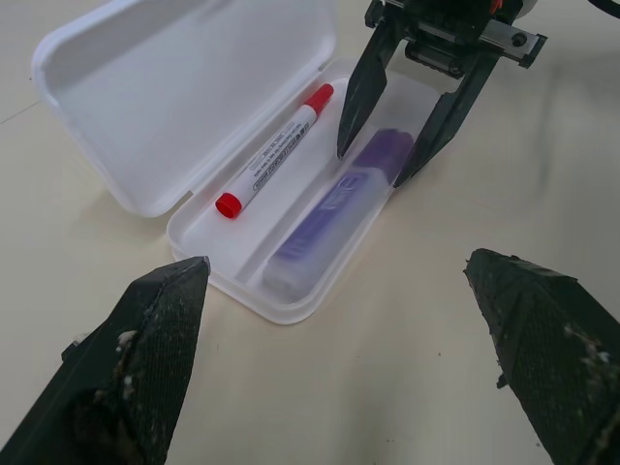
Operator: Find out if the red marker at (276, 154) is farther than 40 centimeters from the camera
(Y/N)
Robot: N.
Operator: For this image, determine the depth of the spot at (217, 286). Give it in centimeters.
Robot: Approximately 20.0 centimeters.
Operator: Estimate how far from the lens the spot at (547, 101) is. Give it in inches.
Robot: Approximately 11.4 inches.
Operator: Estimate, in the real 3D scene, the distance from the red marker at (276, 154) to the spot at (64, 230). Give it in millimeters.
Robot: Approximately 131 millimeters.
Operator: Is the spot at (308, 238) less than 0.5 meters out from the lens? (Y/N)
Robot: Y.
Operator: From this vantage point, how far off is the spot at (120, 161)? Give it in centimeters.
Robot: Approximately 17.6 centimeters.
